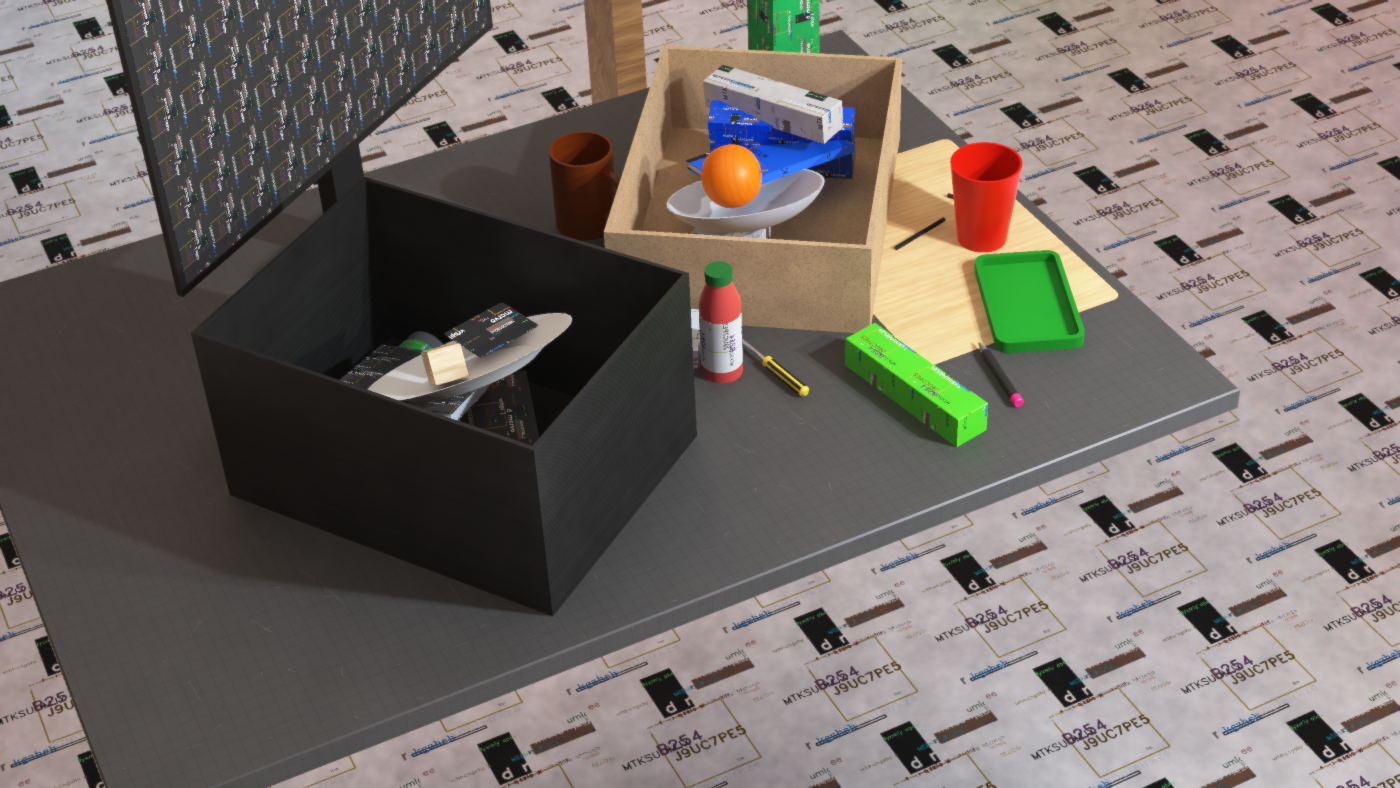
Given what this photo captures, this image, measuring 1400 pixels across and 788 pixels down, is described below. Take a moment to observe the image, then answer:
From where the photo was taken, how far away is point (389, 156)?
4.154m

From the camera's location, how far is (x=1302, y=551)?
325.2 cm

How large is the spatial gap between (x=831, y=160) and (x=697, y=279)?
31.7 cm

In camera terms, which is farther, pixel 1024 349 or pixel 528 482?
pixel 1024 349

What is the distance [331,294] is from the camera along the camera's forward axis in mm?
2343

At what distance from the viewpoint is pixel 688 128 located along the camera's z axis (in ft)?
9.144

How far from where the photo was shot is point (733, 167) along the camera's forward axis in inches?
97.88

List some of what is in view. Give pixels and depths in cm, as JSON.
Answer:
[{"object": "mug", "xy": [582, 183], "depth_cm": 256.0}, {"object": "card", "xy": [491, 329], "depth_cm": 223.8}]

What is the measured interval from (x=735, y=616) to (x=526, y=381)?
3.170 ft

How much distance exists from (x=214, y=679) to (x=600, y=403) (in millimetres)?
458

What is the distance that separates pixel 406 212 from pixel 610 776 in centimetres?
97.7

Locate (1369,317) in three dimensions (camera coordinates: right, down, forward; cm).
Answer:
(113.6, -13.0, 367.2)

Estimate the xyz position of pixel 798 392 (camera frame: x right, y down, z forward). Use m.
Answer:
(0.108, -0.002, 2.371)

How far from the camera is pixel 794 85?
8.928 feet

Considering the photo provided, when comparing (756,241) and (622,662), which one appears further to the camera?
(622,662)

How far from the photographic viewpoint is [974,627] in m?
3.157

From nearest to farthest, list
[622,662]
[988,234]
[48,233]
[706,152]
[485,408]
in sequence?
[485,408] → [988,234] → [706,152] → [622,662] → [48,233]

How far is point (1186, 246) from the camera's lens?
12.610 ft
